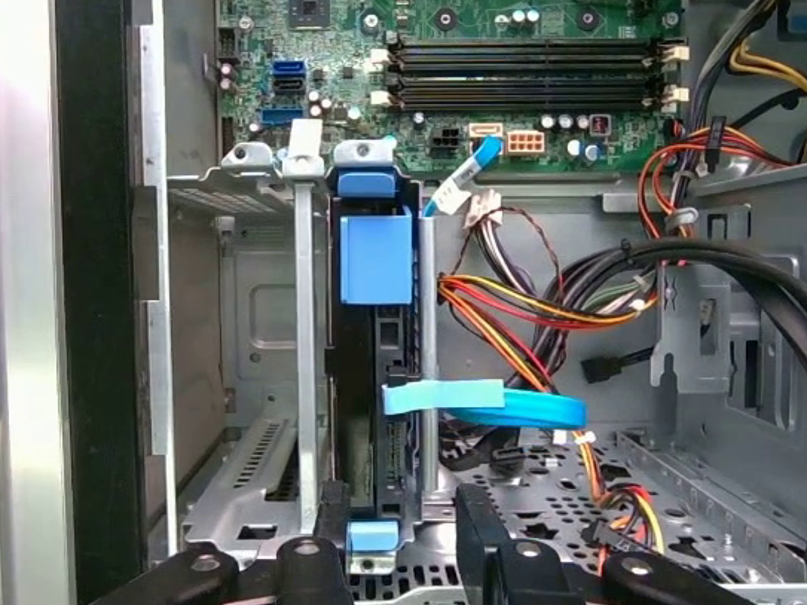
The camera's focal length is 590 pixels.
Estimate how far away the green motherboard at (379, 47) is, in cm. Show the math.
True size ≈ 22.6 cm
Edge pixels: (219, 47), (660, 47)
Size in the image = 660 - 219 = 441 px
Depth = focal length · true size / size in the image = 590 · 22.6 / 441 = 30.2 cm
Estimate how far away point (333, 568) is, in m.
0.104
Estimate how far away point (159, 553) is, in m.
0.168
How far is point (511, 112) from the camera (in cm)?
30.8
